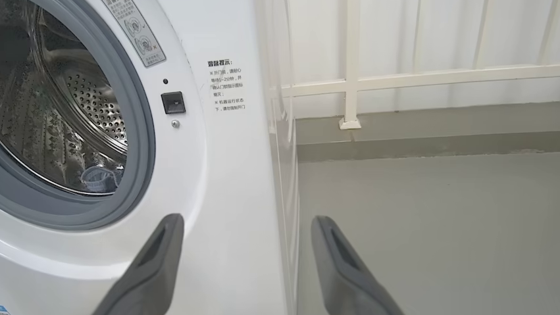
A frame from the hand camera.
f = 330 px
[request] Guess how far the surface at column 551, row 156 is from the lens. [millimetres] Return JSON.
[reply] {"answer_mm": 1006}
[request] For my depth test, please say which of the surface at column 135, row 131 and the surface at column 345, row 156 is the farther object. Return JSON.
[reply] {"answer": "surface at column 345, row 156"}
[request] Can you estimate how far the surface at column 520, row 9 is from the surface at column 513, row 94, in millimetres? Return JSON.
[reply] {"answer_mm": 296}
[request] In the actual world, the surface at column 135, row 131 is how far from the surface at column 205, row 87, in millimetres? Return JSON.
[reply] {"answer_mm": 104}
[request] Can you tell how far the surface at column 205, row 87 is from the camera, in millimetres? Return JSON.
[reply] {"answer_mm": 290}
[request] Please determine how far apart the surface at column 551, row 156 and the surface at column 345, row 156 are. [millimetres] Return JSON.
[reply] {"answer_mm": 577}
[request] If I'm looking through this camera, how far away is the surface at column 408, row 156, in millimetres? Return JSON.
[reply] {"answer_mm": 1066}
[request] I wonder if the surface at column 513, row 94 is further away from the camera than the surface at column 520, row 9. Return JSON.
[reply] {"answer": true}
